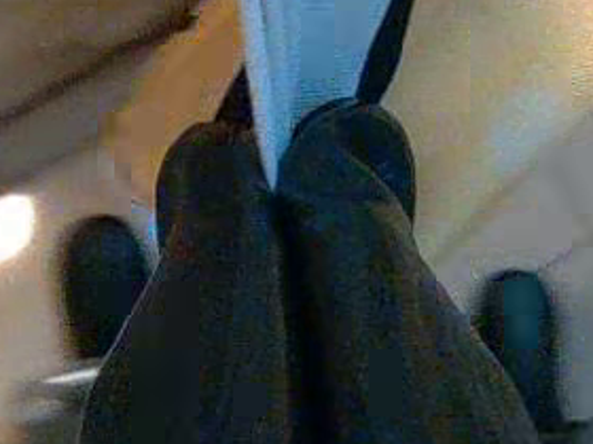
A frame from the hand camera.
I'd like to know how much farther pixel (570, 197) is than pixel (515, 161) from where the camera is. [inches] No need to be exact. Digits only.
21
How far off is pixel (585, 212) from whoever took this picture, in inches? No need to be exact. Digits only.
26
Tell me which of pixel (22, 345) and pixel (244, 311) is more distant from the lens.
pixel (22, 345)
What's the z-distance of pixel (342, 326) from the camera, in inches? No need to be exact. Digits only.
3
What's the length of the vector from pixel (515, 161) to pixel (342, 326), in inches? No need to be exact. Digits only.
3
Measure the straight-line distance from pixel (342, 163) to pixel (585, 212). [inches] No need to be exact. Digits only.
24
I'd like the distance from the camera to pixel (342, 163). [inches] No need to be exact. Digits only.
3
